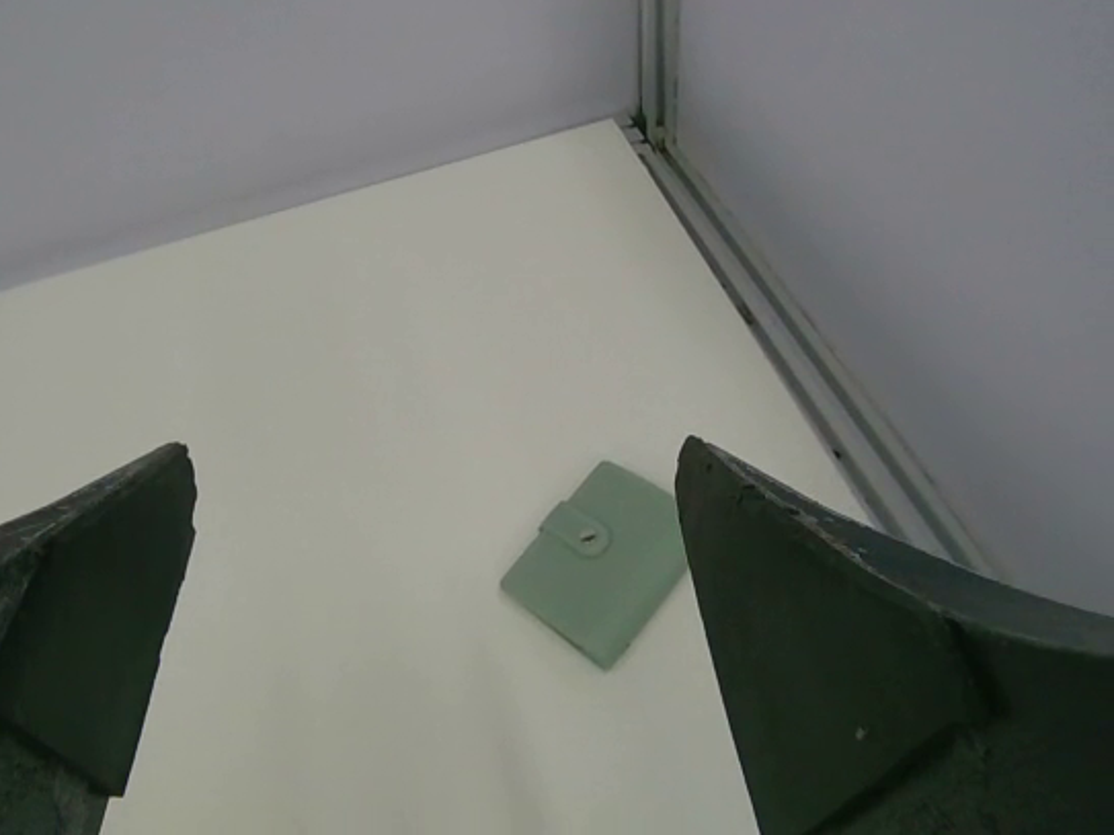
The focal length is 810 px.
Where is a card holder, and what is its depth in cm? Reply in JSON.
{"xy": [598, 561], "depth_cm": 46.3}
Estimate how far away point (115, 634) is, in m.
0.111
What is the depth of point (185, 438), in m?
0.594
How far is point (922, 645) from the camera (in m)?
0.073
